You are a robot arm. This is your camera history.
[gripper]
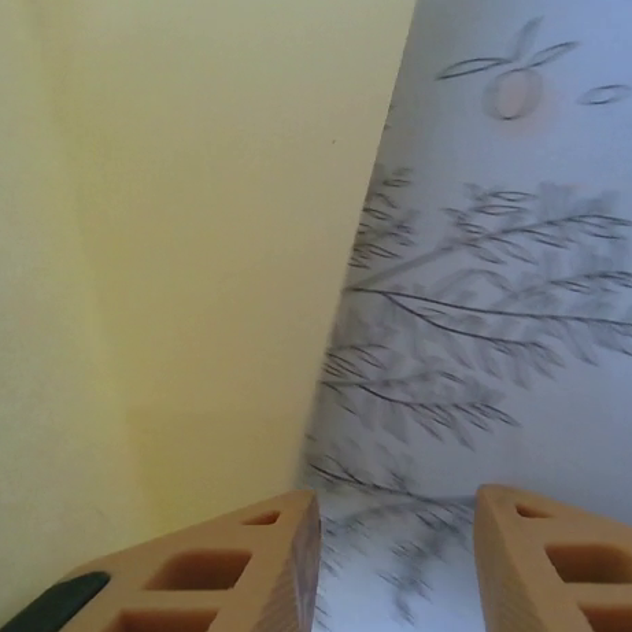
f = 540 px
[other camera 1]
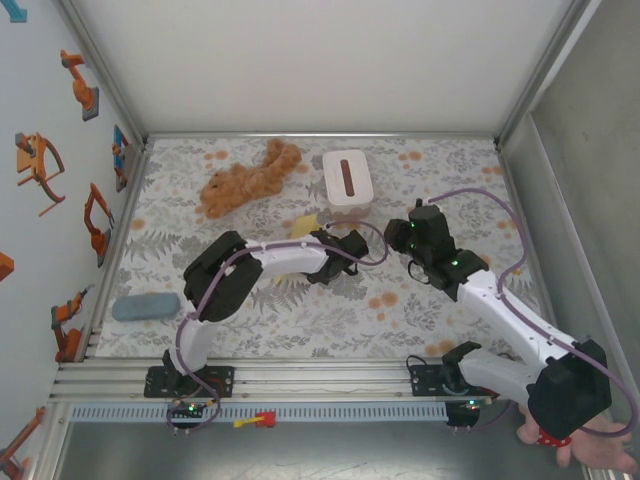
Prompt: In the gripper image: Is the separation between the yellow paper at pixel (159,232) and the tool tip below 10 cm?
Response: yes

